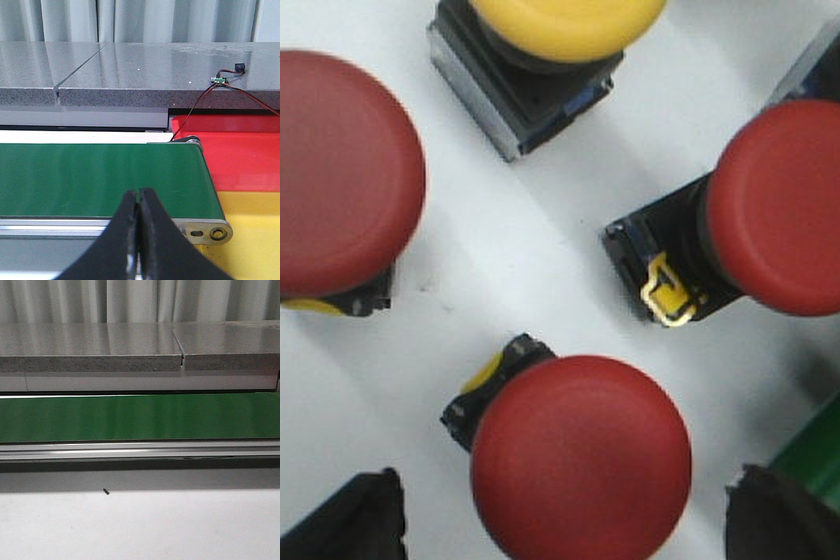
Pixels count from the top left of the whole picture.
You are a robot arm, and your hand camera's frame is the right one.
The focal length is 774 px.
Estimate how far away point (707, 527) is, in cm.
21.2
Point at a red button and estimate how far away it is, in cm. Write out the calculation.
Position in the image: (581, 465)
Edges: (494, 538), (649, 379)
Span in pixels = sqrt((649 - 494)^2 + (538 - 379)^2) = 222 px
Physical span: about 3.7 cm
Depth = focal length * physical span / span in pixels = 774 * 3.7 / 222 = 12.9 cm
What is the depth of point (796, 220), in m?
0.136
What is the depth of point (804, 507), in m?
0.105
